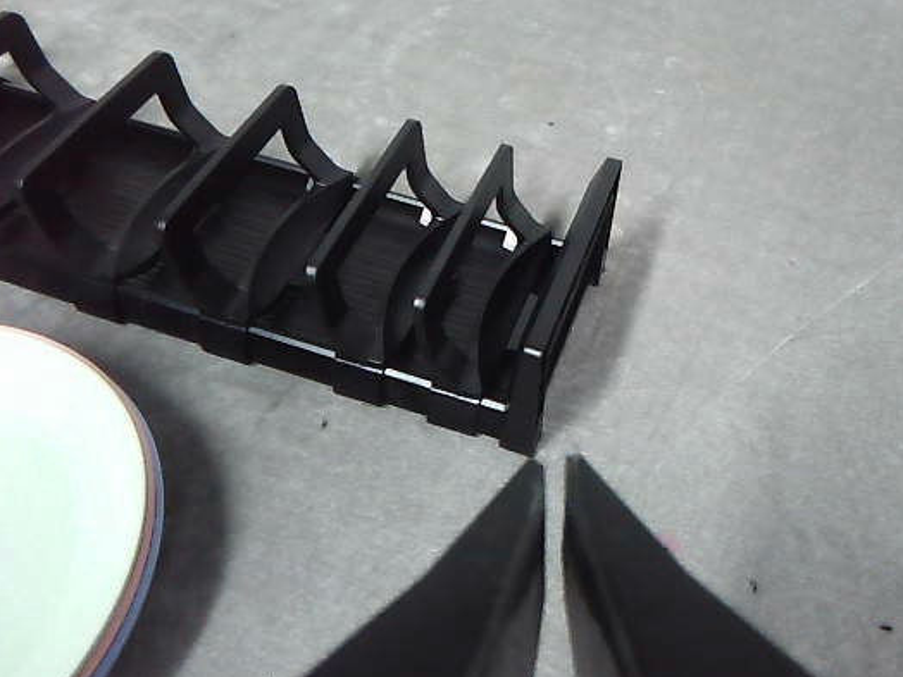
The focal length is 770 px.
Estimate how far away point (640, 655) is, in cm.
7.0
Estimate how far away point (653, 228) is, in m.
0.44
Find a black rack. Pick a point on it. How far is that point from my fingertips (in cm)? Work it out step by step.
Where the fingertips would meet: pixel (557, 483), depth ≈ 12.3 cm
Black rack: pixel (428, 307), depth ≈ 30.2 cm
Ahead = object depth − fingertip depth = 30.2 − 12.3 = 17.9 cm
Right of the fingertips ≈ -4.9 cm
Down from the fingertips ≈ -2.6 cm
Straight-line distance = √(ahead² + right² + down²) = √(17.9² + (-4.9)² + (-2.6)²) = 18.7 cm
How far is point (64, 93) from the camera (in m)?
0.43
